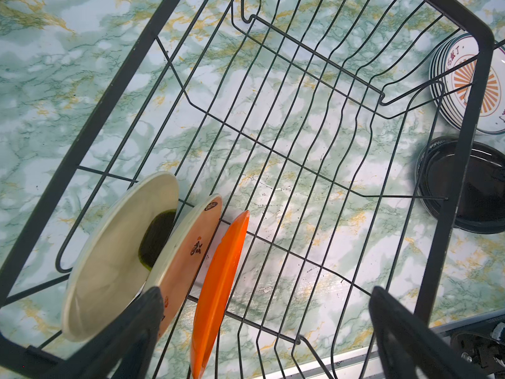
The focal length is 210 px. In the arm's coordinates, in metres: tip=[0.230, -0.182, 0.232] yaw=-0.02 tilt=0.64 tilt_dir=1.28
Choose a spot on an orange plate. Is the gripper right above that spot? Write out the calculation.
Orange plate: pixel (225, 261)
Going straight down, the gripper lands at: (240, 251)
Error right in the picture ≈ -0.014 m
Error up in the picture ≈ -0.004 m
Picture right, in the arm's axes = (cos(yaw), sin(yaw)) = (cos(-0.02), sin(-0.02)) = (1.000, -0.020)
Picture up, in the arm's axes = (-sin(yaw), cos(yaw)) = (0.020, 1.000)
Move = error right × picture right + error up × picture up = -0.014 × (1.000, -0.020) + (-0.004) × (0.020, 1.000) = (-0.014, -0.004) m
New position = tip + move = (0.230, -0.182) + (-0.014, -0.004) = (0.216, -0.186) m
Distance to move = √((-0.014)² + (-0.004)²) = 0.015 m
Lined up (within 0.02 m)? 0.015 < 0.02, so yes
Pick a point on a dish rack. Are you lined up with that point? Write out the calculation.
Dish rack: pixel (341, 37)
Going straight down, the gripper lands at: (240, 251)
Error right in the picture ≈ 0.184 m
Error up in the picture ≈ 0.323 m
Picture right, in the arm's axes = (cos(yaw), sin(yaw)) = (cos(-0.02), sin(-0.02)) = (1.000, -0.020)
Picture up, in the arm's axes = (-sin(yaw), cos(yaw)) = (0.020, 1.000)
Move = error right × picture right + error up × picture up = 0.184 × (1.000, -0.020) + 0.323 × (0.020, 1.000) = (0.190, 0.319) m
New position = tip + move = (0.230, -0.182) + (0.190, 0.319) = (0.420, 0.137) m
Distance to move = √(0.190² + 0.319²) = 0.371 m
Lined up (within 0.02 m)? 0.371 ≥ 0.02, so no
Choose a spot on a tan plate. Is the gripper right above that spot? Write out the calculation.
Tan plate: pixel (109, 274)
Going straight down, the gripper lands at: (240, 251)
Error right in the picture ≈ -0.115 m
Error up in the picture ≈ -0.016 m
Picture right, in the arm's axes = (cos(yaw), sin(yaw)) = (cos(-0.02), sin(-0.02)) = (1.000, -0.020)
Picture up, in the arm's axes = (-sin(yaw), cos(yaw)) = (0.020, 1.000)
Move = error right × picture right + error up × picture up = -0.115 × (1.000, -0.020) + (-0.016) × (0.020, 1.000) = (-0.115, -0.014) m
New position = tip + move = (0.230, -0.182) + (-0.115, -0.014) = (0.115, -0.196) m
Distance to move = √((-0.115)² + (-0.014)²) = 0.116 m
Lined up (within 0.02 m)? 0.116 ≥ 0.02, so no
